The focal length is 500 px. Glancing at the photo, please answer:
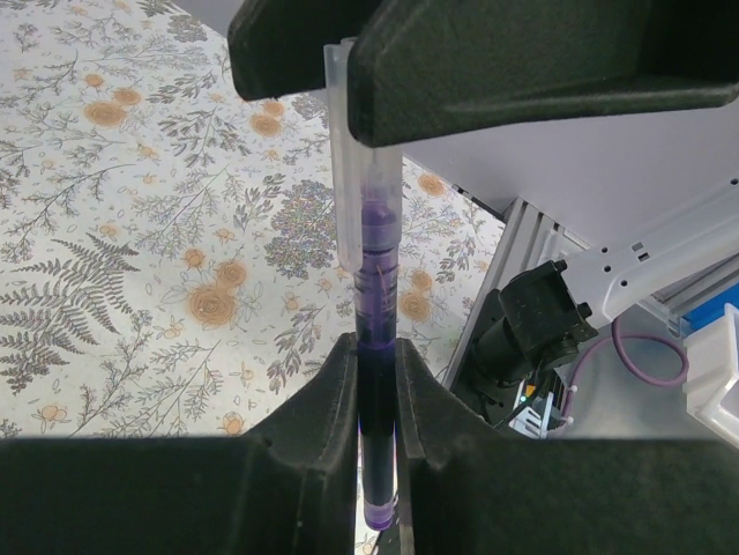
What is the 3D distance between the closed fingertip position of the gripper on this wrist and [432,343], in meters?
0.406

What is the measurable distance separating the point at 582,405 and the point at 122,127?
613mm

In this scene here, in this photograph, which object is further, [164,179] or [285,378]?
[164,179]

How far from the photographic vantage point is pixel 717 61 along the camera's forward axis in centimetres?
9.2

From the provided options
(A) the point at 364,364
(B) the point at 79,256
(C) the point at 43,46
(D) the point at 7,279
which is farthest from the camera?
(C) the point at 43,46

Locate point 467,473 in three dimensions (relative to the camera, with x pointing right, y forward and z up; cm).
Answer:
(0.8, 3.9, -1.5)

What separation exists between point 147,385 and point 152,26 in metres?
0.511

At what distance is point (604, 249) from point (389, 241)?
0.389m

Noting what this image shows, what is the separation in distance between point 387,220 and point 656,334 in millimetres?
745

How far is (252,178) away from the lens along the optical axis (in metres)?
0.586

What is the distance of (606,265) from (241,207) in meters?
0.377

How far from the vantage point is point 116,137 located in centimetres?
54.6

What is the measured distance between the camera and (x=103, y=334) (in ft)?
1.387

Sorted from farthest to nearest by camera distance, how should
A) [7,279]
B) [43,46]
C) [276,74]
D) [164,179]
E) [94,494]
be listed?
[43,46] → [164,179] → [7,279] → [276,74] → [94,494]

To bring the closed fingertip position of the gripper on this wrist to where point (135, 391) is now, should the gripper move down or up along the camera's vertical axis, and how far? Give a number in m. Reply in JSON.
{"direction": "down", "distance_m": 0.072}

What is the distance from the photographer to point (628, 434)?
58.0 centimetres

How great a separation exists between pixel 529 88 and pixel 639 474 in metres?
0.065

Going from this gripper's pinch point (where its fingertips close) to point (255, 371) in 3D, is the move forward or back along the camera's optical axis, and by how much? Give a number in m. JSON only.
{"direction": "forward", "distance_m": 0.305}

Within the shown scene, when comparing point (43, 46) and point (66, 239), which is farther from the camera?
point (43, 46)

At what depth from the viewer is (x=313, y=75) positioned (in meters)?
0.097

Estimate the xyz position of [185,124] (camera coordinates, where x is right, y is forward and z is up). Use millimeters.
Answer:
(-217, 595, 181)

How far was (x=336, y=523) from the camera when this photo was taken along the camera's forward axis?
0.076 m

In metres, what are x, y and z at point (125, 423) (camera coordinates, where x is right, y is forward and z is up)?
(-0.190, 0.391, -0.114)

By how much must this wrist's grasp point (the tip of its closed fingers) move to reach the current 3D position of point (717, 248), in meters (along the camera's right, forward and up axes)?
(0.272, 0.230, 0.044)

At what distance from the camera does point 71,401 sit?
385mm

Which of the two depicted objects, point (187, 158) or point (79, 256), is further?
point (187, 158)

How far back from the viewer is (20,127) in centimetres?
50.8
